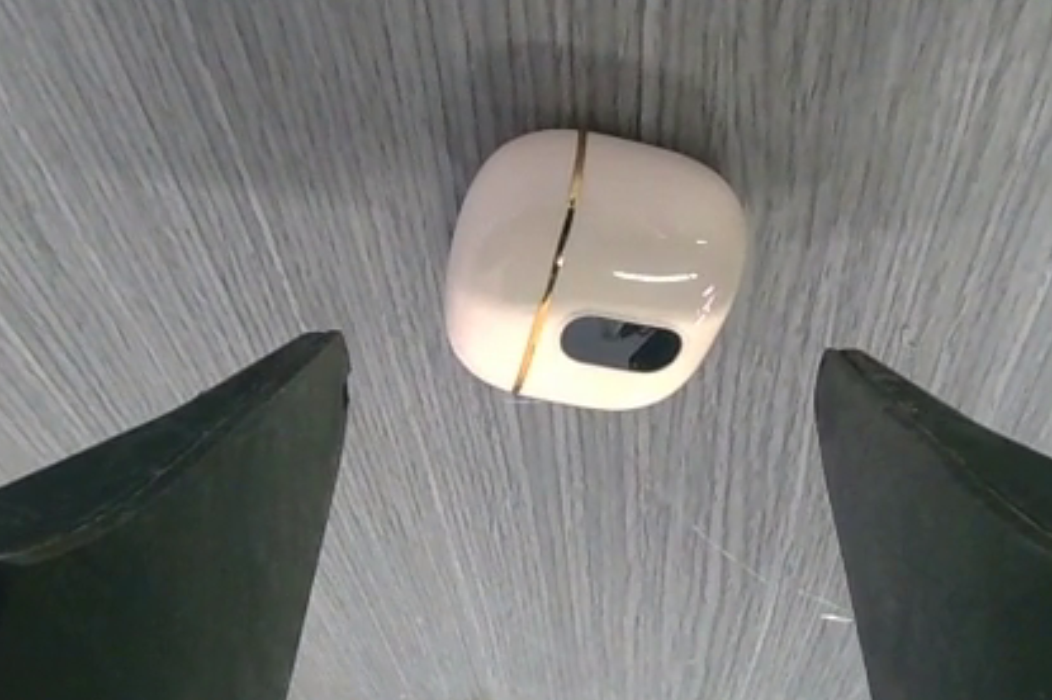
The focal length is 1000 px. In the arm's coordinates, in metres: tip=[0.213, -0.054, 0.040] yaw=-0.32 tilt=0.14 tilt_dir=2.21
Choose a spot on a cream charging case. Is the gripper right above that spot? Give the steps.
Cream charging case: pixel (596, 265)
Going straight down, the gripper lands at: (583, 340)
Error right in the image ≈ 0.002 m
Error up in the image ≈ 0.015 m
Image right, in the arm's axes = (cos(yaw), sin(yaw)) = (cos(-0.32), sin(-0.32)) = (0.949, -0.315)
Image up, in the arm's axes = (-sin(yaw), cos(yaw)) = (0.315, 0.949)
Move = error right × image right + error up × image up = 0.002 × (0.949, -0.315) + 0.015 × (0.315, 0.949) = (0.007, 0.014) m
Target = tip + move = (0.213, -0.054) + (0.007, 0.014) = (0.220, -0.040) m
Distance to move = √(0.007² + 0.014²) = 0.016 m
Lined up (within 0.02 m)? 0.016 < 0.02, so yes
